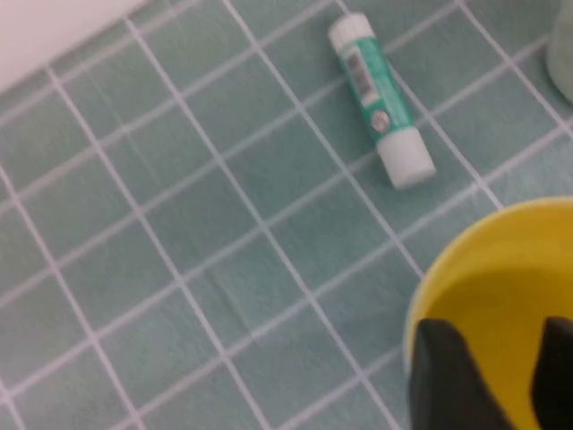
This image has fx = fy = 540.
camera depth of the surface at 476,316 ... 8.4 inches
measured depth of the green-and-white glue stick at 382,100 ... 10.6 inches
estimated 3D distance, the green-and-white glue stick at 382,100 to the surface at 313,167 ... 1.9 inches
